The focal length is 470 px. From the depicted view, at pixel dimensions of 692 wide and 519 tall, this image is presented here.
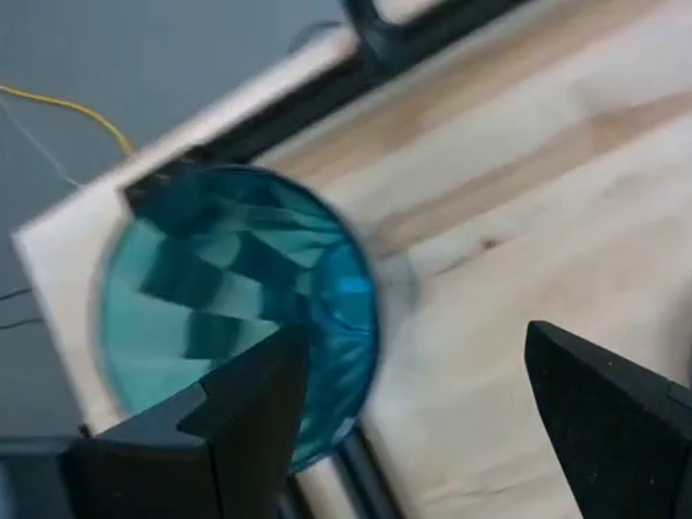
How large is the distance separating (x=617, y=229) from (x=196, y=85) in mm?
1237

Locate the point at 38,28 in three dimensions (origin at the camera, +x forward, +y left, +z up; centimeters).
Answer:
(142.0, 89.3, 67.3)

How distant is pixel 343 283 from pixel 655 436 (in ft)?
0.736

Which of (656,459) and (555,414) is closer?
(656,459)

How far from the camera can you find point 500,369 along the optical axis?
261mm

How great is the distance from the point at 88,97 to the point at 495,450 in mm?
1486

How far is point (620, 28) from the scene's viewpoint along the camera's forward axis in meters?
0.239

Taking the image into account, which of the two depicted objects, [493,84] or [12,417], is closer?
[493,84]

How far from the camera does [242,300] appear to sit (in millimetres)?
291

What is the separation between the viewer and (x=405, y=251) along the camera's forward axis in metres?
0.275

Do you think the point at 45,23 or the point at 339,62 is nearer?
the point at 339,62

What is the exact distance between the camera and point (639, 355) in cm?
24.0

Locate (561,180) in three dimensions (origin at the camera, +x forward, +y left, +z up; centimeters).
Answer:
(24.9, -11.9, 4.3)

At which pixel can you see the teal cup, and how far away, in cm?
(237, 317), 29.3 cm

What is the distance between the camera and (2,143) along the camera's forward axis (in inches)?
57.00

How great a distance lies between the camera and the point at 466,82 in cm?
26.3

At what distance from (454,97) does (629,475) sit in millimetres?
235

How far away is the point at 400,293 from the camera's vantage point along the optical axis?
276 mm
